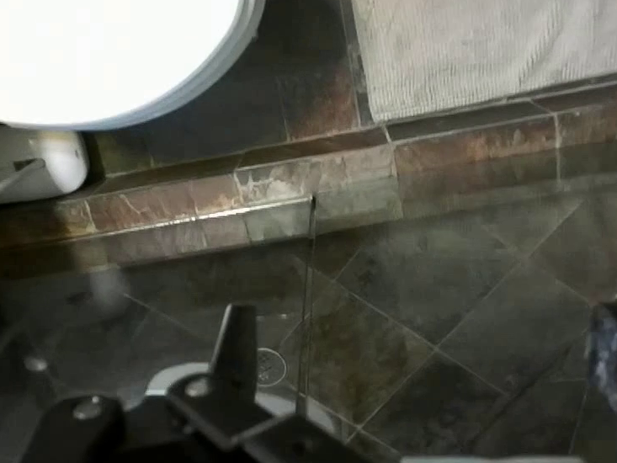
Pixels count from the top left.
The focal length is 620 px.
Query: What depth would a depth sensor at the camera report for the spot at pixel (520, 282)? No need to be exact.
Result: Somewhere near 1.3 m.
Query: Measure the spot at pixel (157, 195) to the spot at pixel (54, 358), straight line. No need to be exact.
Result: My estimate is 0.4 m.
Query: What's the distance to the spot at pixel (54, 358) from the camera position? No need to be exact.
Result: I'd say 1.2 m.
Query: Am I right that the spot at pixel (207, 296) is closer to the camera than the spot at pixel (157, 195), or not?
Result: no
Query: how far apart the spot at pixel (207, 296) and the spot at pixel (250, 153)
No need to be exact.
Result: Just about 0.3 m.
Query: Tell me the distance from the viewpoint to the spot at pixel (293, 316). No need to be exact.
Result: It's about 1.4 m away.
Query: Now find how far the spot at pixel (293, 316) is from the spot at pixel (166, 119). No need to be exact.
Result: The distance is about 0.5 m.
